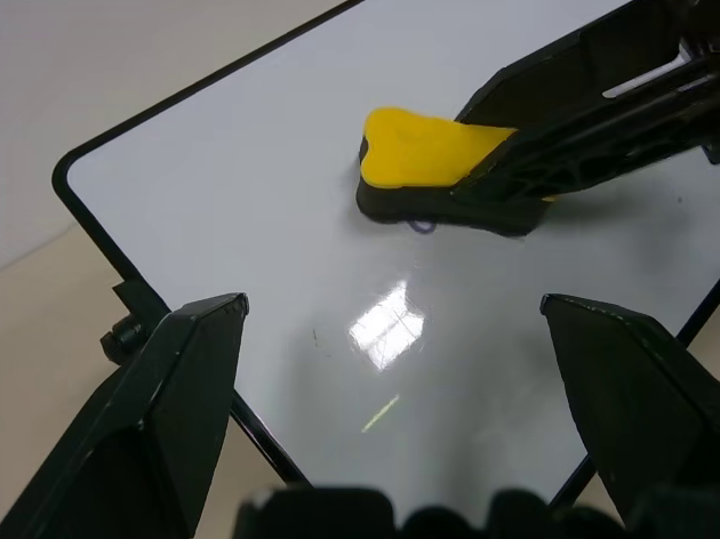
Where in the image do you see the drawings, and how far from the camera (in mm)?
(423, 226), 159 mm

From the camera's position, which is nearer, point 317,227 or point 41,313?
point 317,227

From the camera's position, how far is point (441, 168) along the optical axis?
0.145 metres

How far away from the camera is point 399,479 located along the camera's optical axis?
120 millimetres

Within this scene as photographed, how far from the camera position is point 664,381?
6.6cm

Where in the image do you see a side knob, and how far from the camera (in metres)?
(124, 332), 0.117 metres

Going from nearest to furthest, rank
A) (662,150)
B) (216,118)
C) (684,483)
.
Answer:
(684,483)
(662,150)
(216,118)

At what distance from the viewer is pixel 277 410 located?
4.86 inches

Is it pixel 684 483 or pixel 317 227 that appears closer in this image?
pixel 684 483

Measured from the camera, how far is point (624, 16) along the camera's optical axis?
0.414 feet

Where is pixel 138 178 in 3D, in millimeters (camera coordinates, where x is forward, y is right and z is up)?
(149, -73, 30)

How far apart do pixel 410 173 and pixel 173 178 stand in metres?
0.080

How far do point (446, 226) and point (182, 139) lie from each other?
0.323ft

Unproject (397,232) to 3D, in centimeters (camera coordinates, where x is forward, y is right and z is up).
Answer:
(15.7, 1.3, 1.3)

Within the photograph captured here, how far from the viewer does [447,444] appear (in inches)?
4.96

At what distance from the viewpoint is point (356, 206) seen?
0.159 meters

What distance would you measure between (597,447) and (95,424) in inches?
3.27

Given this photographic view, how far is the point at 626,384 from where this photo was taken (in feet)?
0.243

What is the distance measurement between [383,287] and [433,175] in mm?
39
